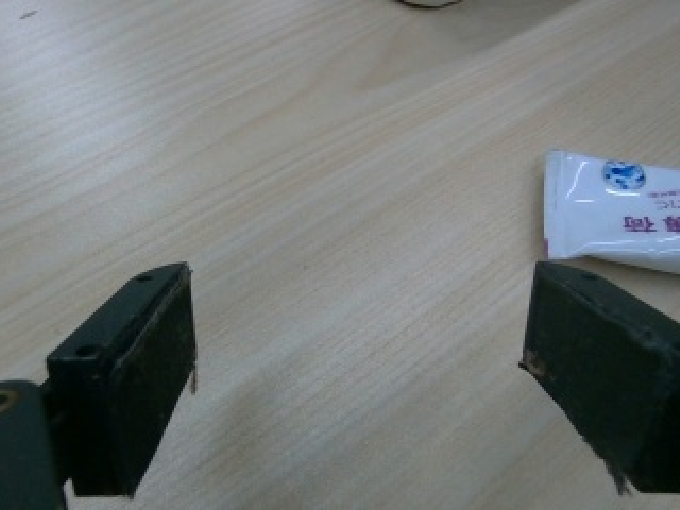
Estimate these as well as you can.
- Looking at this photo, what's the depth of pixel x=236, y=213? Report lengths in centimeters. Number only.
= 15.6
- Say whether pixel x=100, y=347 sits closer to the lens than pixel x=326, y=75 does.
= yes
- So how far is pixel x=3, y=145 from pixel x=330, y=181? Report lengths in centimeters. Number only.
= 12.9
